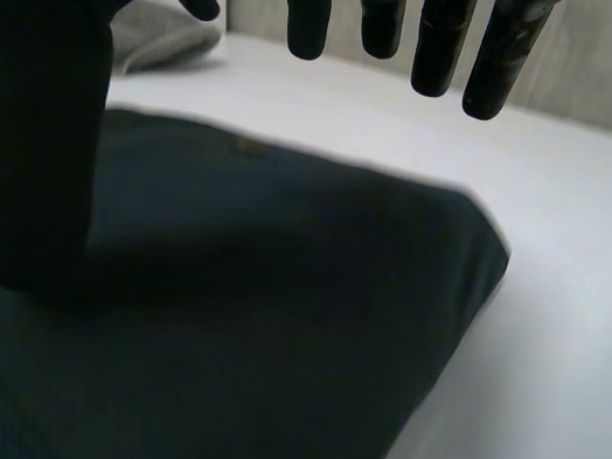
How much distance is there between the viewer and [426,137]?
17.76 inches

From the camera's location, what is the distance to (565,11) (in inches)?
20.21

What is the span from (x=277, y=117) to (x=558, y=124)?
33.2 centimetres

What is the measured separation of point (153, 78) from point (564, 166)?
17.67 inches

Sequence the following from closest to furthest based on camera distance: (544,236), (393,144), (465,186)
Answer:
(544,236) → (465,186) → (393,144)

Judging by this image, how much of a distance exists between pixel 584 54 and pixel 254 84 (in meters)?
0.377

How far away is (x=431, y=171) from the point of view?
381 millimetres

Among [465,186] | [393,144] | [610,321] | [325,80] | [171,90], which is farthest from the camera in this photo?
[325,80]

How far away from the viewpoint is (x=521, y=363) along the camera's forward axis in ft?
0.689

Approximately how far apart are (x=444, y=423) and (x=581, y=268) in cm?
15.7

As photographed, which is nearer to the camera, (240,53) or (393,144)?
(393,144)

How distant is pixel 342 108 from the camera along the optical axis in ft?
1.661

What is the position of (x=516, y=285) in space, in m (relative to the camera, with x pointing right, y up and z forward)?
(0.116, -0.031, 0.259)

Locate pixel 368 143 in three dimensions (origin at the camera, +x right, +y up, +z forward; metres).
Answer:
(0.057, 0.079, 0.420)

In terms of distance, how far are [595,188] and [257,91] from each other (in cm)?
35.2

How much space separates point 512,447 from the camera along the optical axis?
17.4 centimetres

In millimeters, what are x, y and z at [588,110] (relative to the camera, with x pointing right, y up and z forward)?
(325, 138, 534)

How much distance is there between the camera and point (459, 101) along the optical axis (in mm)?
585

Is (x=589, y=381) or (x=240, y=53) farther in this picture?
(x=240, y=53)

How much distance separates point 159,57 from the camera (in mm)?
534

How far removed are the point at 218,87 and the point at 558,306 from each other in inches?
16.81

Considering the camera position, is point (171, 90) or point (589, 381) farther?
point (171, 90)

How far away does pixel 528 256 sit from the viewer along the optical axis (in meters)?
0.284
